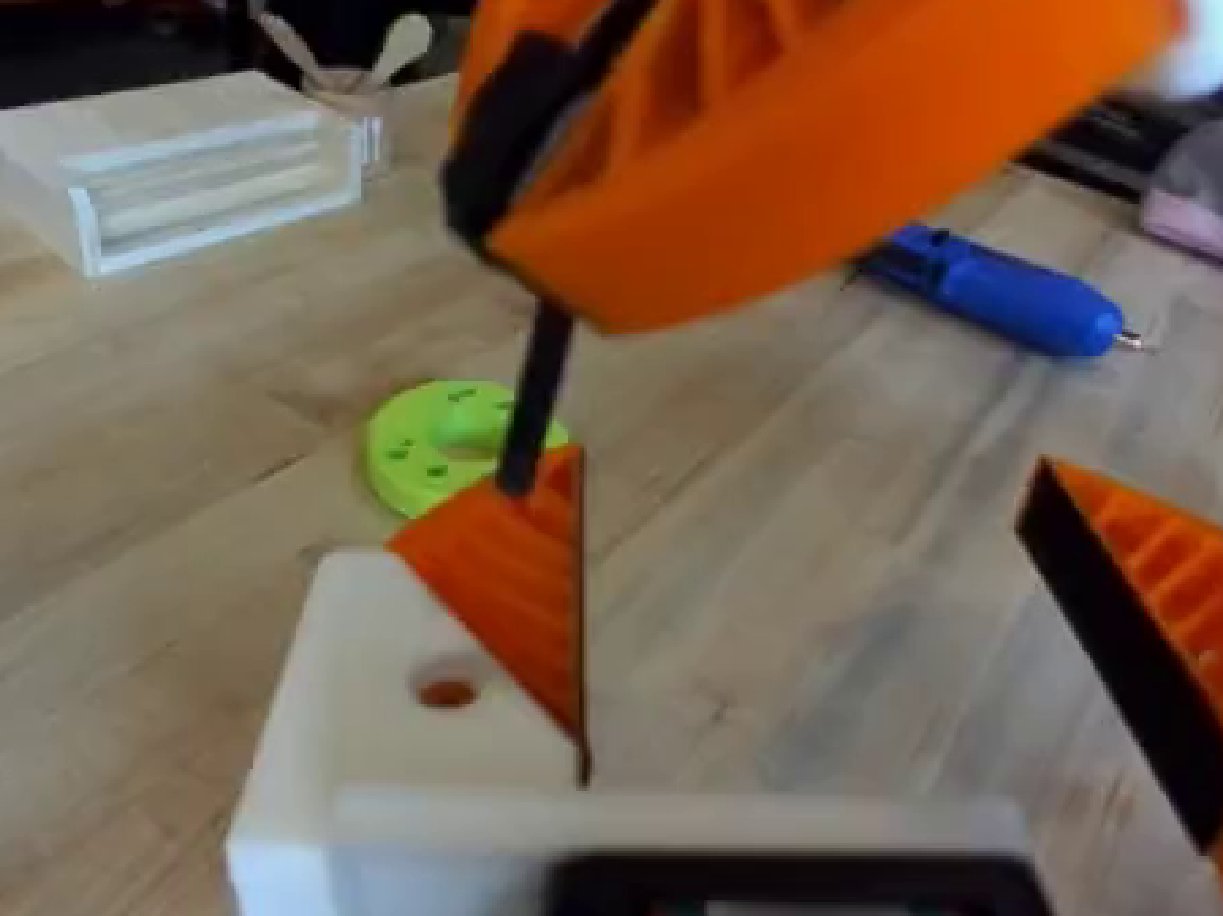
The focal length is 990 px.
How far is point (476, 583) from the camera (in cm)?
12.9
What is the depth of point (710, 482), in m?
0.468
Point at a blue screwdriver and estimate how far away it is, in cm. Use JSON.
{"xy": [1017, 297], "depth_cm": 59.9}
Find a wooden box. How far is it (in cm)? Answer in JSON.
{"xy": [139, 175], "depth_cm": 55.8}
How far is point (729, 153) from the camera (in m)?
0.084
